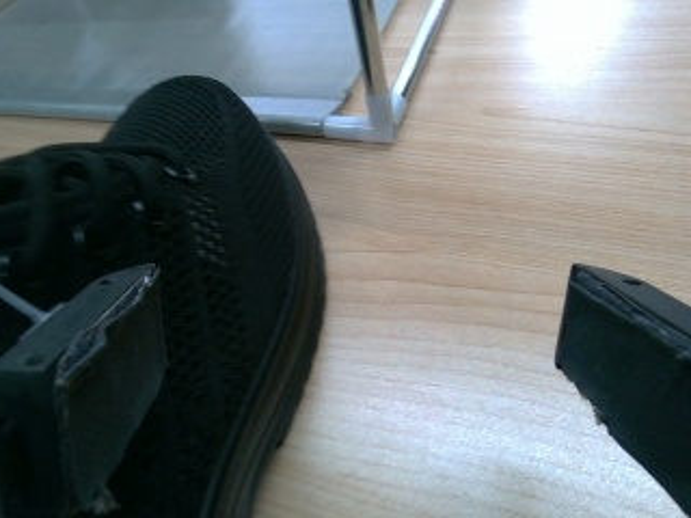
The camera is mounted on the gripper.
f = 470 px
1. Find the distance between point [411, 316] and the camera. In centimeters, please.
17.3 cm
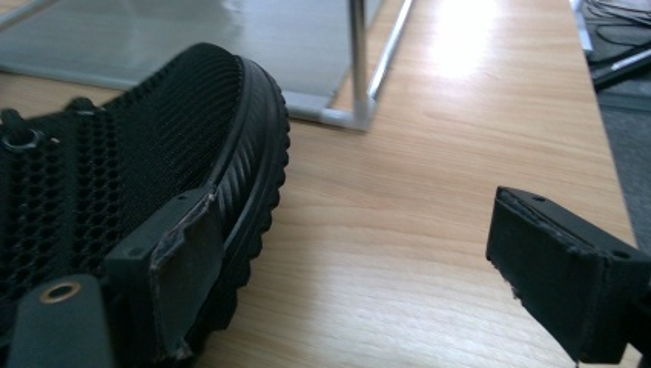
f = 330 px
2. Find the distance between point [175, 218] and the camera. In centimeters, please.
7.6 cm
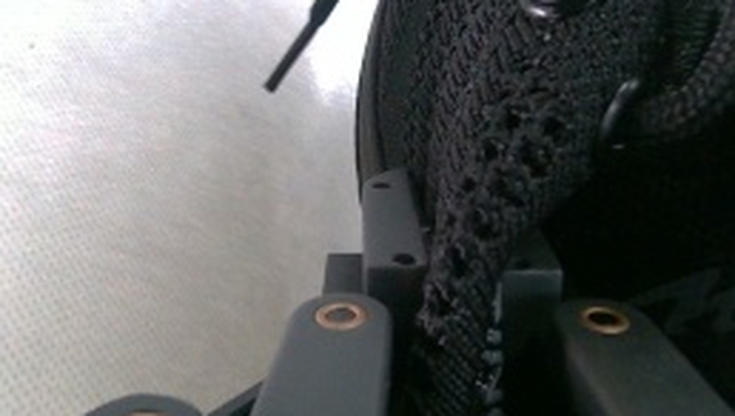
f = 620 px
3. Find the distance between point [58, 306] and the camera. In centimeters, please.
29.6 cm
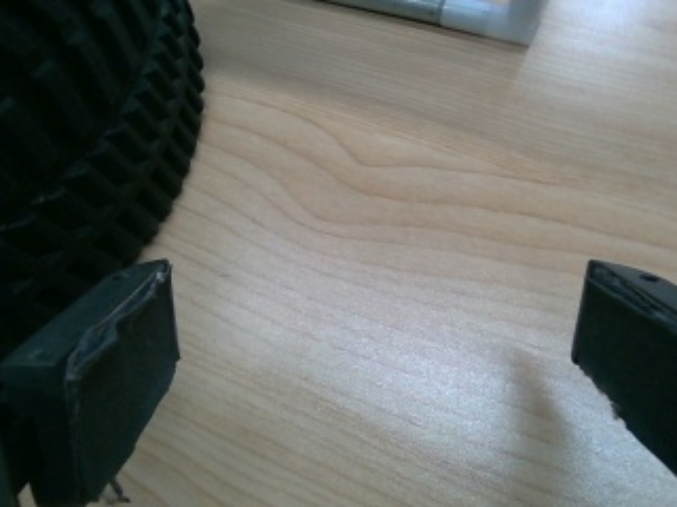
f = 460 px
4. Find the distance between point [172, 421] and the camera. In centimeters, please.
11.5 cm
